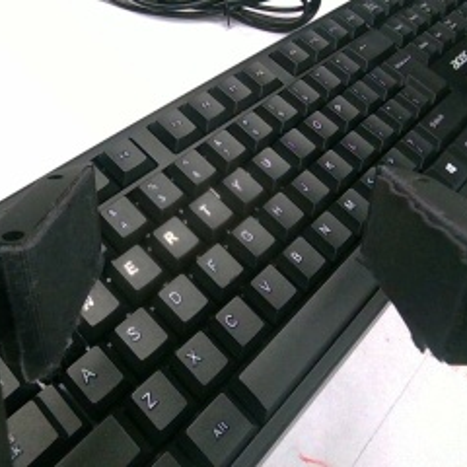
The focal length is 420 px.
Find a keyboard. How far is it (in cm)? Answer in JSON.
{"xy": [234, 302], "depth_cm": 15.0}
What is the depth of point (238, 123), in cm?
19.0
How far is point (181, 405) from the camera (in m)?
0.130
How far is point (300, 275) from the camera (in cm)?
16.0
